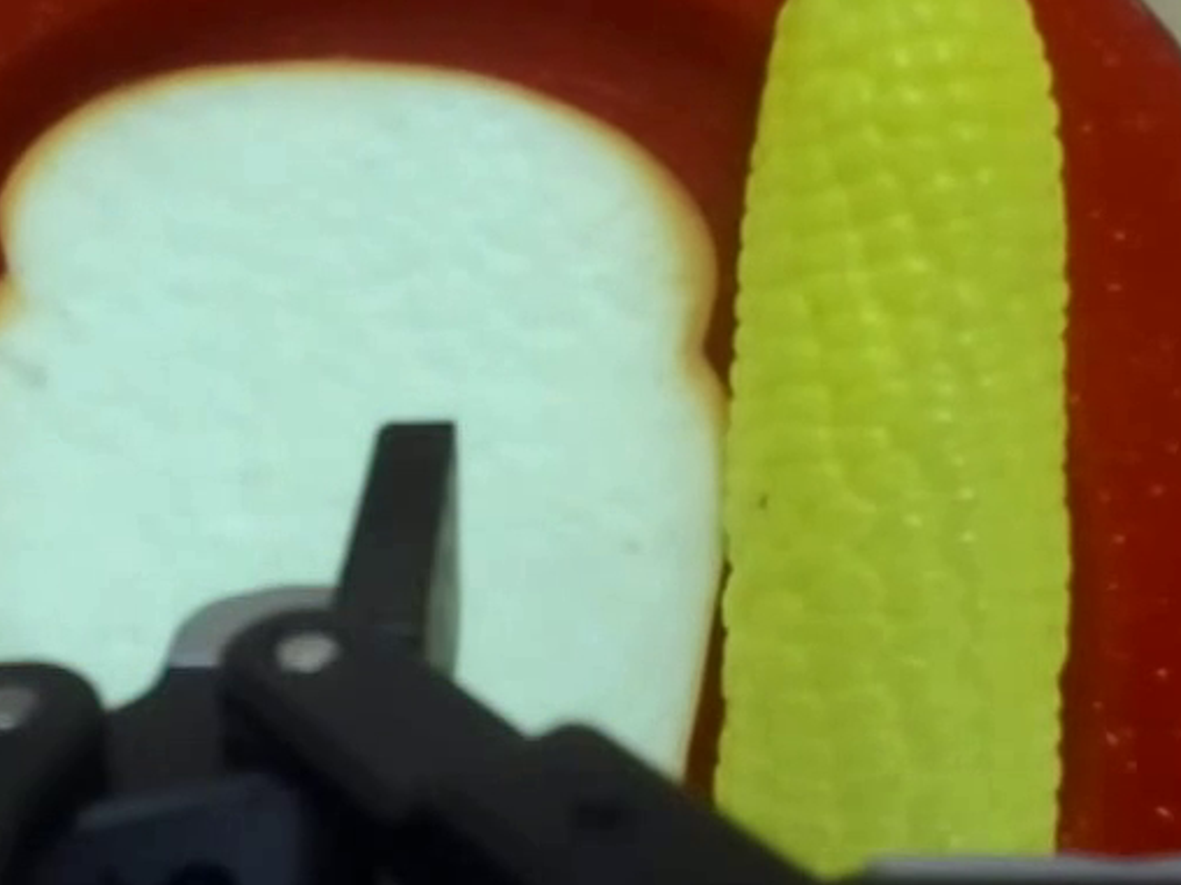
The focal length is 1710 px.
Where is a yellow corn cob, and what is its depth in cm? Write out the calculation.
Location: (889, 495)
Endpoints: (733, 380), (1063, 388)
Size in pixels = sqrt((1063 - 733)**2 + (388 - 380)**2) = 330 px
Physical size ~ 3.8 cm
Distance = focal length * physical size / size in pixels = 1710 * 3.8 / 330 = 19.7 cm
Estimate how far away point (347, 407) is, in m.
0.206
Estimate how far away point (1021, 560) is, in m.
0.195
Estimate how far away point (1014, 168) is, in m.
0.193
